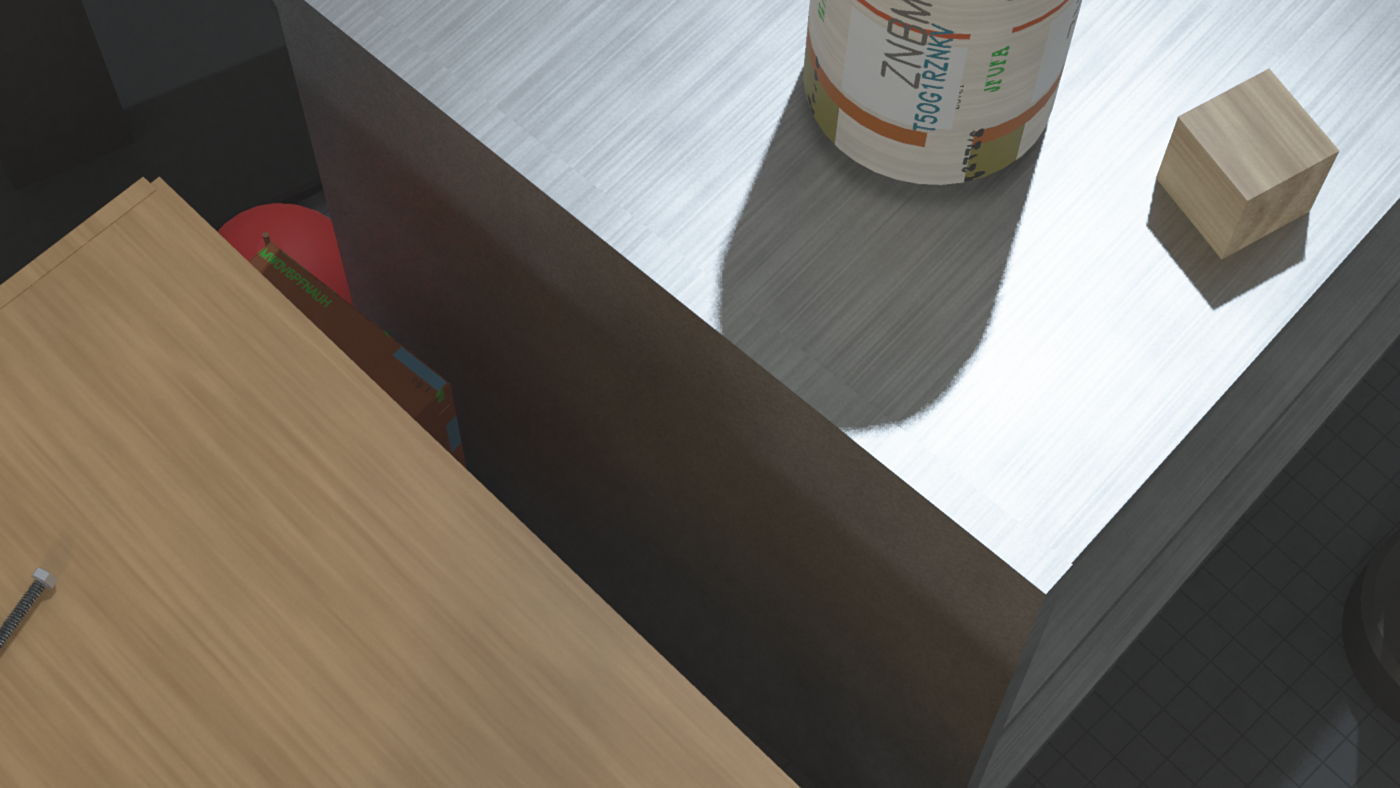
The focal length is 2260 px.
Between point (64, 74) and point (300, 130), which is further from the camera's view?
point (300, 130)

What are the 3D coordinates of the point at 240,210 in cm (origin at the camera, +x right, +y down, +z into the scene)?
(-19.7, -7.9, 97.2)

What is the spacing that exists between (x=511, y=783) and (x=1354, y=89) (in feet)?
1.040

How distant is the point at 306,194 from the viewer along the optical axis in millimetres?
982

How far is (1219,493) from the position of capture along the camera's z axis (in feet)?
3.008

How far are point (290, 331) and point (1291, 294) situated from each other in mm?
283

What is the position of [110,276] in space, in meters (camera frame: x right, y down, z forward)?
(-0.170, -0.034, 0.653)

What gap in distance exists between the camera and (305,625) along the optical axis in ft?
1.989

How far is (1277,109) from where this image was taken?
0.624 m

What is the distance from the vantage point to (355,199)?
771mm

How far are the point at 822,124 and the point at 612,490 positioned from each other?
0.196 m

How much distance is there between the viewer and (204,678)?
23.59 inches

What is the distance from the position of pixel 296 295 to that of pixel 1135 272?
0.293 m

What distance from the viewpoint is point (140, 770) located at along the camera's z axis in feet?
1.928

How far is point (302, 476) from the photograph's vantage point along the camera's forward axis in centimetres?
62.6

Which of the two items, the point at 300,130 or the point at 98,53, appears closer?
the point at 98,53

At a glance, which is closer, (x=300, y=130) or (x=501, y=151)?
(x=501, y=151)
